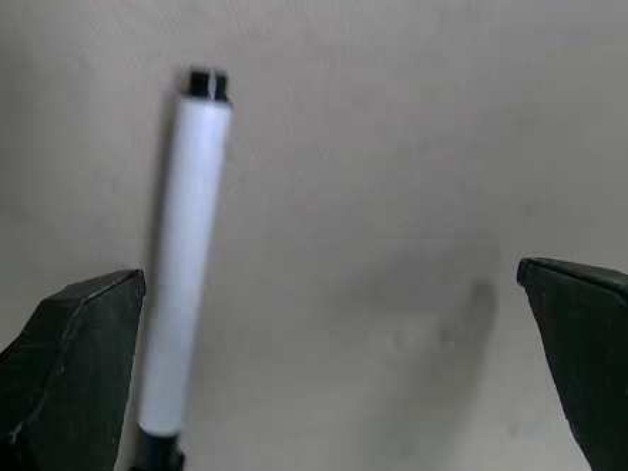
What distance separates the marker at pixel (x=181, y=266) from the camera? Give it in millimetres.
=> 105 mm.
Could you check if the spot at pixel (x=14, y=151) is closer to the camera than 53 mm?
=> No.
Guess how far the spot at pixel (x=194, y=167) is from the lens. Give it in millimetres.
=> 99 mm.
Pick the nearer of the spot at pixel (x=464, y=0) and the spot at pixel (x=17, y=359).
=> The spot at pixel (x=17, y=359).
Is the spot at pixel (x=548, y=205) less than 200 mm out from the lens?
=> Yes.
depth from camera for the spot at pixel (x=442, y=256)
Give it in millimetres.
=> 117 mm.
